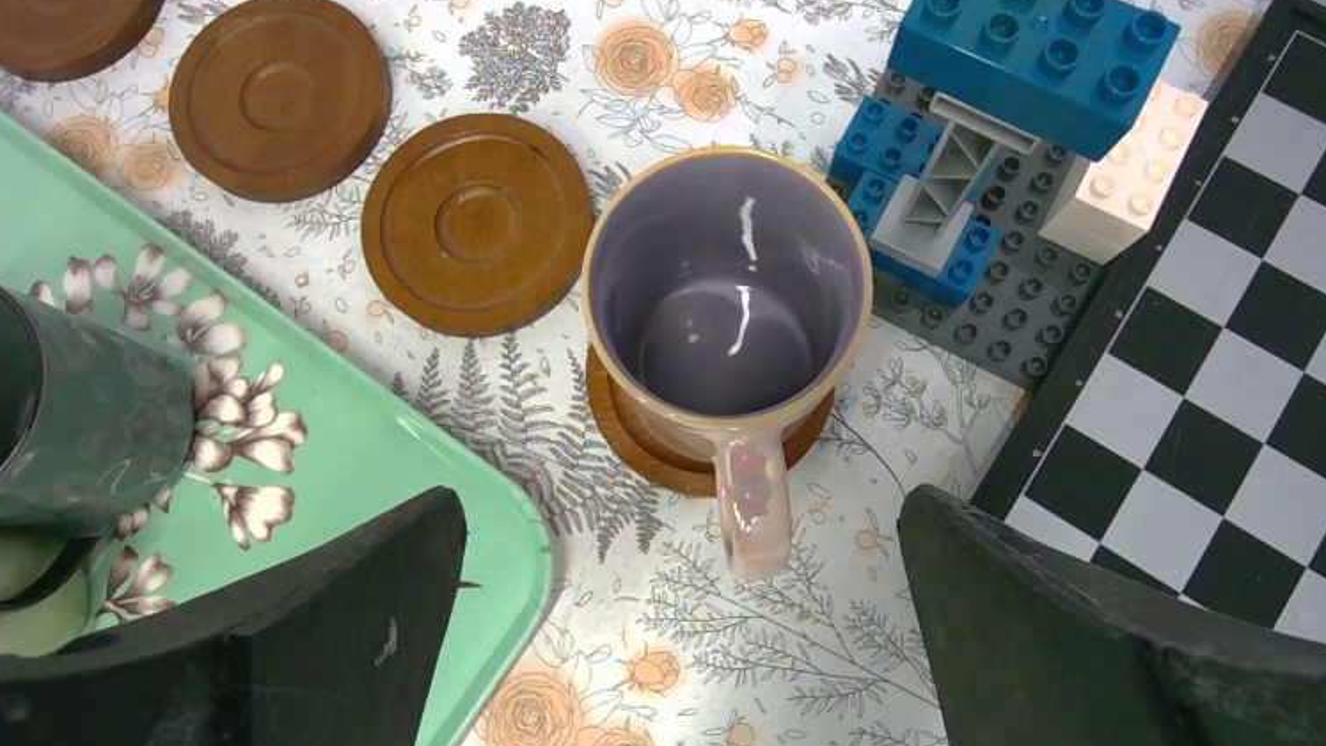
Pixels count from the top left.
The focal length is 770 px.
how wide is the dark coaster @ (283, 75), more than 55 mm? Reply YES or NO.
YES.
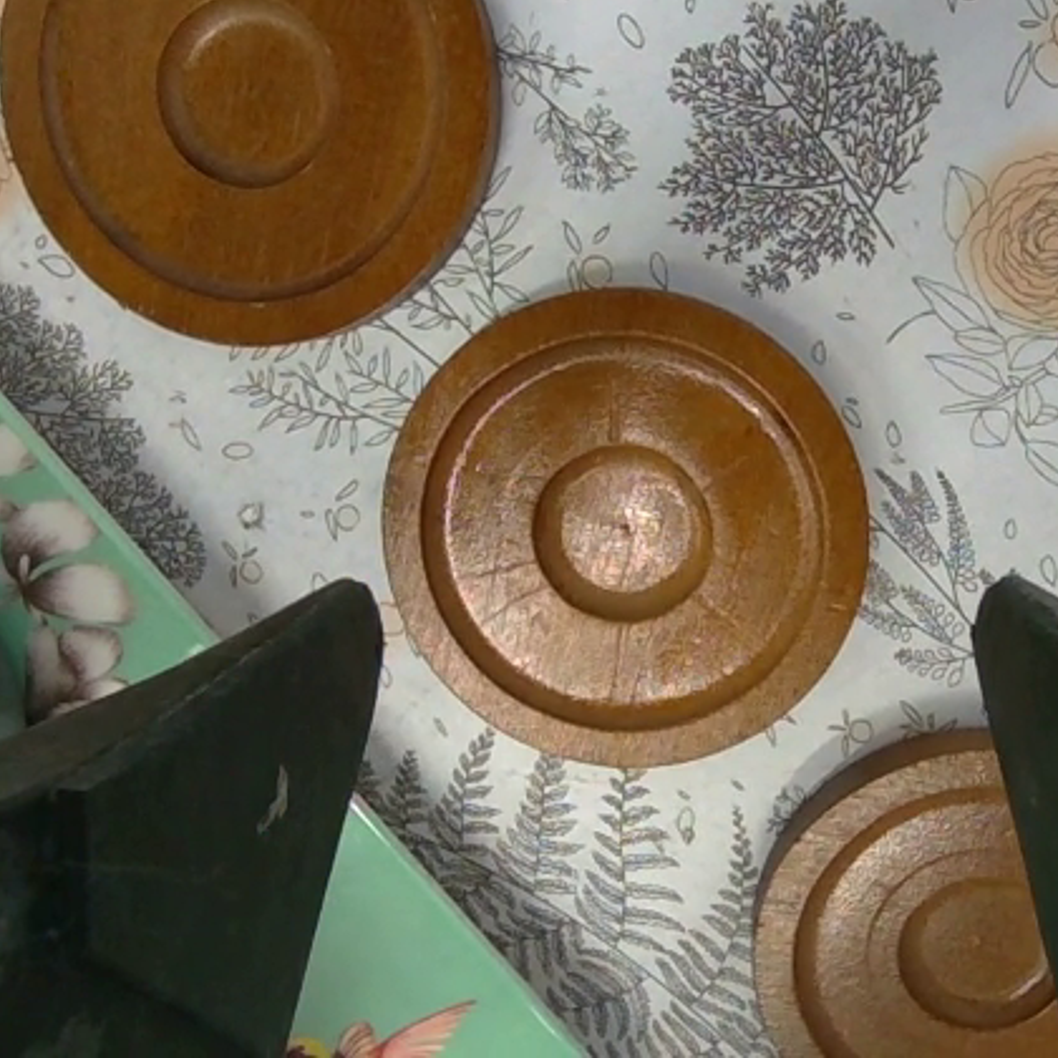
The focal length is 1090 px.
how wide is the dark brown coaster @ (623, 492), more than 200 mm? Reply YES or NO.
NO.
